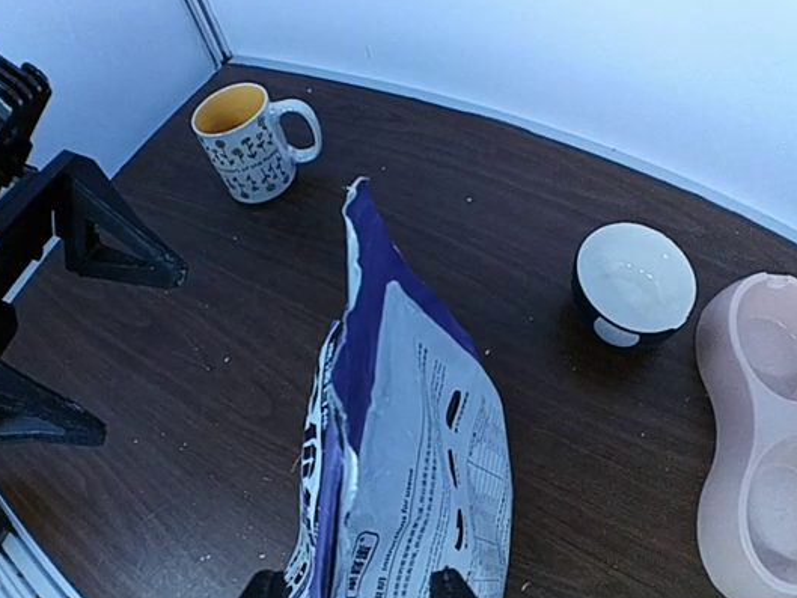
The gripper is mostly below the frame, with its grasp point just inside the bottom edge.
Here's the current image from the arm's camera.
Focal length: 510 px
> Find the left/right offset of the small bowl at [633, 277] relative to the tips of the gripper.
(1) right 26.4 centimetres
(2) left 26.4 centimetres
(1)
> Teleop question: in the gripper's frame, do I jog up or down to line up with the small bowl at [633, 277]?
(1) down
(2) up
(1)
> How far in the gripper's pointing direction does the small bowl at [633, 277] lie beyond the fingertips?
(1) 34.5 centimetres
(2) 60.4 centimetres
(1)
